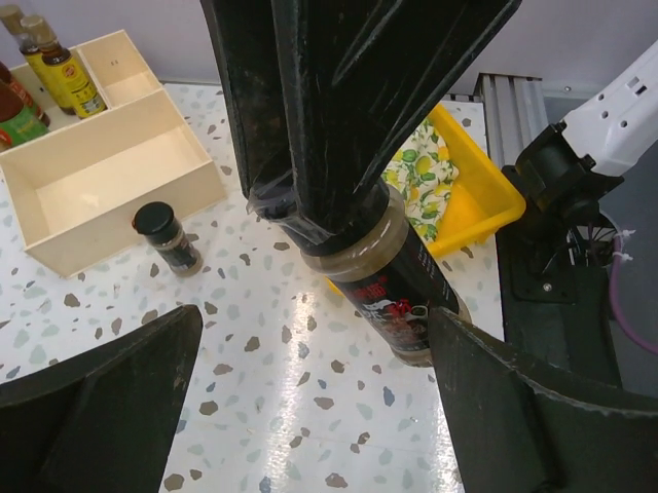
Weighing pixel 582,296 against pixel 297,52 for camera distance, the nearer is pixel 297,52.
Weighing pixel 303,280 against pixel 343,450 for camera distance, the nearer is pixel 343,450.
Weighing pixel 265,455 against pixel 344,20 for camera distance, the nearer is pixel 344,20.
Along the camera's viewing axis, pixel 421,105 is 105 millimetres out.
A string stretched from pixel 582,296 to pixel 344,20 would measure 477 millimetres.
In the real scene, pixel 303,280 and pixel 297,52 are separated by 405 millimetres, point to point.
